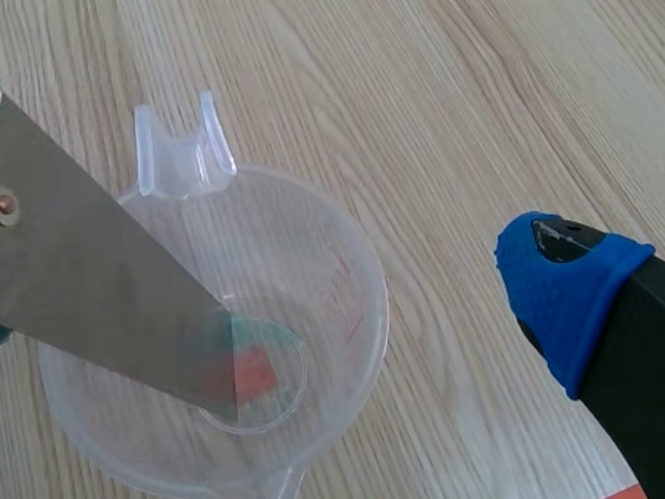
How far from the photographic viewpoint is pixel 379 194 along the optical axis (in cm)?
26.9

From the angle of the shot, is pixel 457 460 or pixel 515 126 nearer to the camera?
pixel 457 460

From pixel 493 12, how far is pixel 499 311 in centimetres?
17.0

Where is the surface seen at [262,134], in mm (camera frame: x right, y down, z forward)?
(-35, -57, 280)

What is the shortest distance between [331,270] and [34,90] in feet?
0.59

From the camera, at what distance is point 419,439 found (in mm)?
231

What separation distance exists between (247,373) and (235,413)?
0.67 inches

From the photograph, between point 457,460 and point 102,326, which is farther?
point 457,460

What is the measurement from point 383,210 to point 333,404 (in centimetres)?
8.9

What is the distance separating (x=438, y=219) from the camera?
0.27 meters

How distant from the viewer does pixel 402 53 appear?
11.81 inches

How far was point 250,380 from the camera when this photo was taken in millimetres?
235

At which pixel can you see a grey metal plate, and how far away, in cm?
(93,281), 10.9 cm

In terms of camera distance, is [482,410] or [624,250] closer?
[624,250]

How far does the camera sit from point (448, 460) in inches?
8.99

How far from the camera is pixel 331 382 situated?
0.775ft

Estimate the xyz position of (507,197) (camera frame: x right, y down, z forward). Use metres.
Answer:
(0.082, -0.025, 0.270)

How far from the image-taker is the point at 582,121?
0.941 feet
